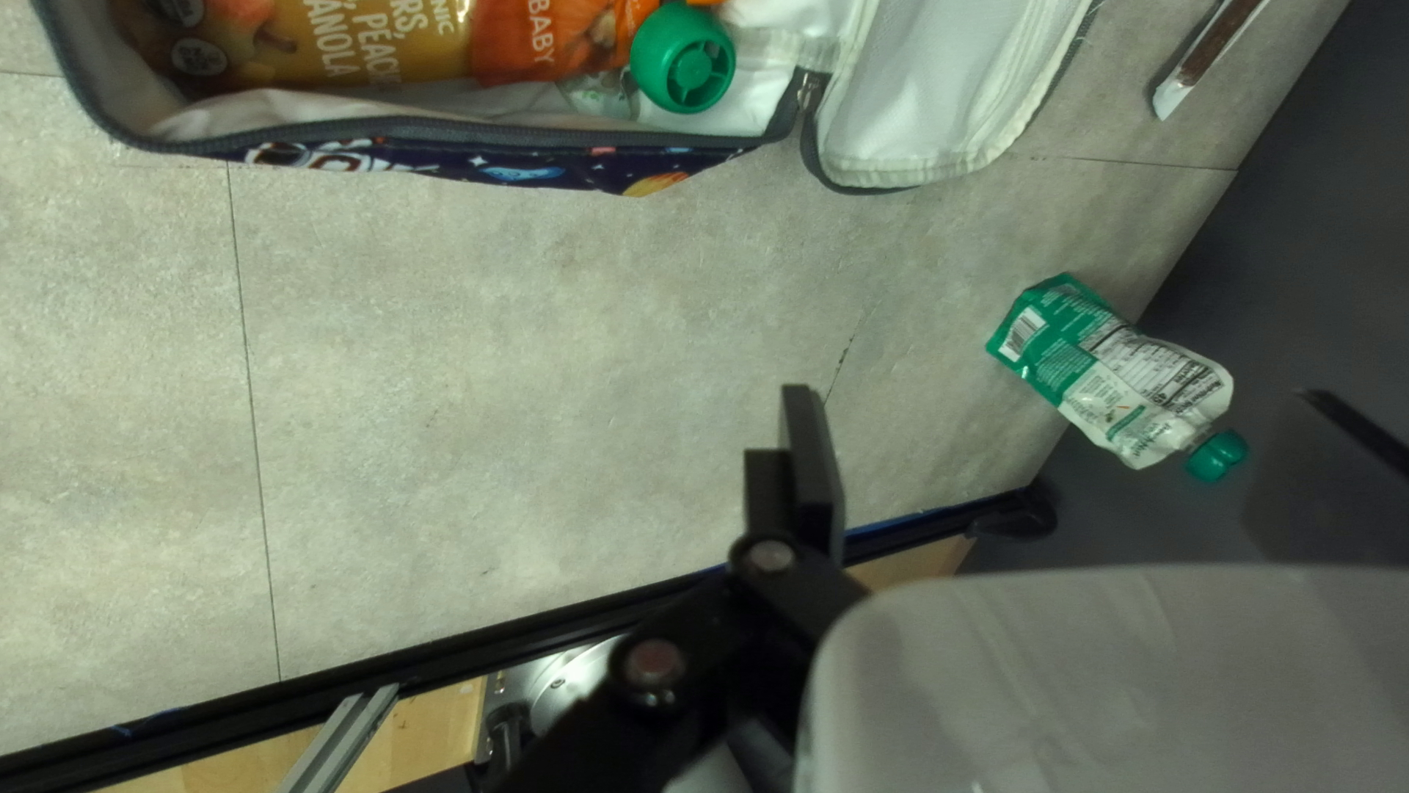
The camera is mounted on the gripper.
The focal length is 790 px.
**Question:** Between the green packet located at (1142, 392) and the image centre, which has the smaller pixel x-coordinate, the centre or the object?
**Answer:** the centre

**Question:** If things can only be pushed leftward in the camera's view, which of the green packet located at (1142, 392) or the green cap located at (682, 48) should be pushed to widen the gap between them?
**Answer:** the green cap

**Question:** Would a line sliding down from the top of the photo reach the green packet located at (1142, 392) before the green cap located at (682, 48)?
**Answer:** no

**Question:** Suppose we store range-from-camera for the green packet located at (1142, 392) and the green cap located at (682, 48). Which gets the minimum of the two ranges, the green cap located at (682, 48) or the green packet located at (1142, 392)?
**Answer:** the green cap

